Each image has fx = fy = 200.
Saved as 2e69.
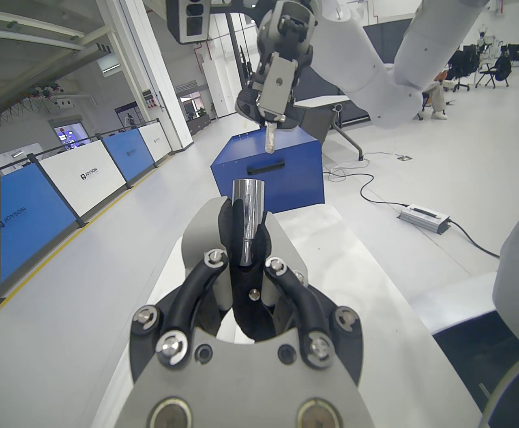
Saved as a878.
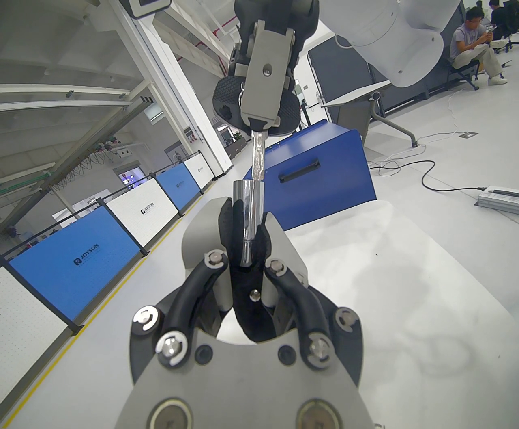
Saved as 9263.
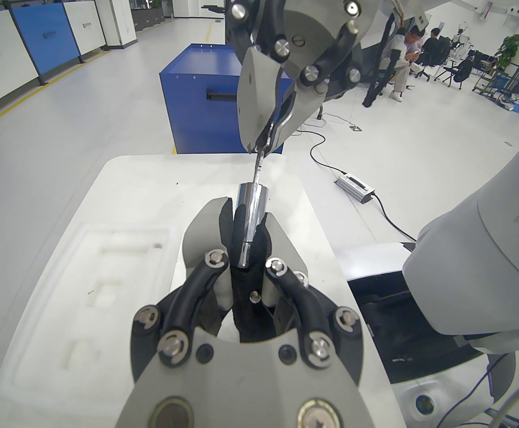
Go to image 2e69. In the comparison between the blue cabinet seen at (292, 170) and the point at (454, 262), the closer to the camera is the blue cabinet seen at (292, 170).
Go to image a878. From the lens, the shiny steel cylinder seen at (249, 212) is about 4.3 in away.
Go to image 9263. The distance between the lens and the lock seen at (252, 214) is 4.4 in.
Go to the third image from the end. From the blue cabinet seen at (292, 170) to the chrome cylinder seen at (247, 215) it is 25.6 in.
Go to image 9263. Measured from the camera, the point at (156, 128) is 77.4 in away.
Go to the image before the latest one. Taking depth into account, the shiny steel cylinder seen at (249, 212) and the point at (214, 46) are 286.1 in apart.
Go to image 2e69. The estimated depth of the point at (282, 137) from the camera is 34.2 in.
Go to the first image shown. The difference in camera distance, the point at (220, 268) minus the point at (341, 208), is -63.8 in.
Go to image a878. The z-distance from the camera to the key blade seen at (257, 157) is 4.9 in.
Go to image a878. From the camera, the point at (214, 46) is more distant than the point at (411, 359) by 201.5 in.
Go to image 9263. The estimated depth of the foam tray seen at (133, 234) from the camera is 15.4 in.
